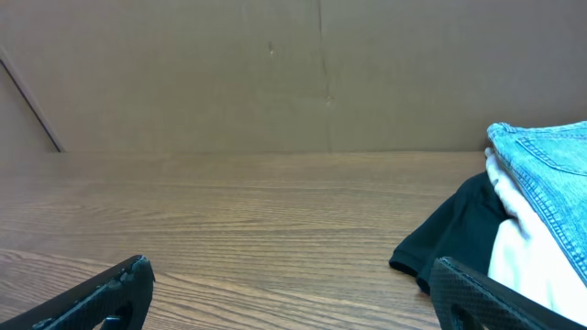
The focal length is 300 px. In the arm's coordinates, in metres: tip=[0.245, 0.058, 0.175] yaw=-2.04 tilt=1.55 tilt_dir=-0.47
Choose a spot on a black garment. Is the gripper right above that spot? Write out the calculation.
Black garment: pixel (450, 239)
Spot straight below the gripper: below the picture
Offset right in the picture ≈ 0.159 m
Offset up in the picture ≈ 0.195 m
Picture right, in the arm's axes = (cos(yaw), sin(yaw)) = (cos(-2.04), sin(-2.04)) = (-0.452, -0.892)
Picture up, in the arm's axes = (-sin(yaw), cos(yaw)) = (0.892, -0.452)
Move = offset right · picture right + offset up · picture up = 0.159 · (-0.452, -0.892) + 0.195 · (0.892, -0.452) = (0.102, -0.230) m
New position = tip + move = (0.245, 0.058) + (0.102, -0.230) = (0.347, -0.172) m
Length of the move = √(0.102² + (-0.230)²) = 0.252 m
Lined up (within 0.02 m)? 0.252 ≥ 0.02, so no
